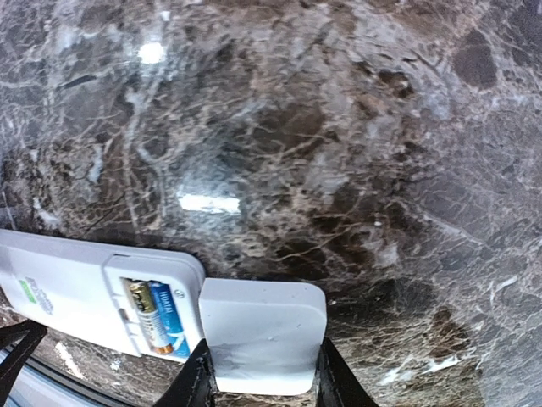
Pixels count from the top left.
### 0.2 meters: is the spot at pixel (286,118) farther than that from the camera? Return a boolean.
False

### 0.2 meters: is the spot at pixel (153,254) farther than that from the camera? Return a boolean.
False

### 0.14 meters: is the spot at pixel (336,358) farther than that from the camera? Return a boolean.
False

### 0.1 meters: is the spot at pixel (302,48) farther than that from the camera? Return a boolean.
False

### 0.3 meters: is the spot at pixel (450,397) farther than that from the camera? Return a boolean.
False

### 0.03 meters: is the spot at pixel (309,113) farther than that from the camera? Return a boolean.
True

